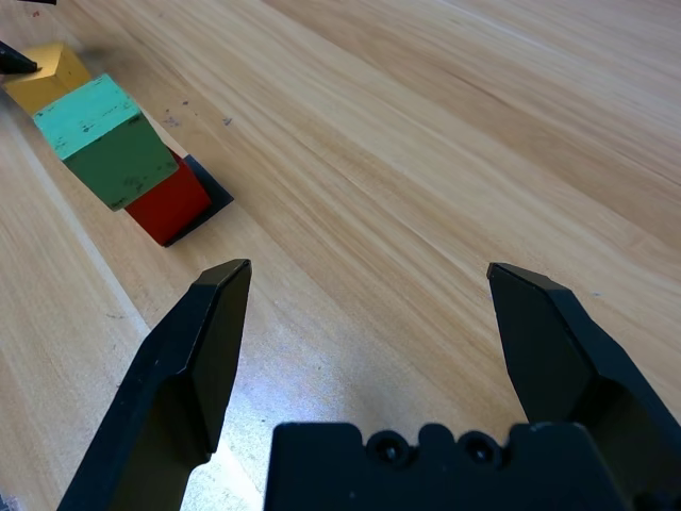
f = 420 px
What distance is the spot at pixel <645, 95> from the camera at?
25.6 cm.
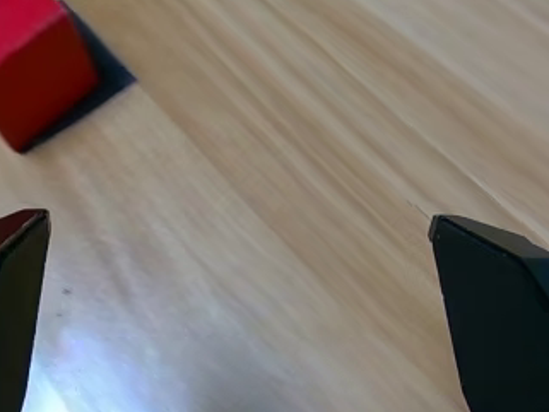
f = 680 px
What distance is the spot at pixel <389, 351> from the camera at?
19.7 cm.
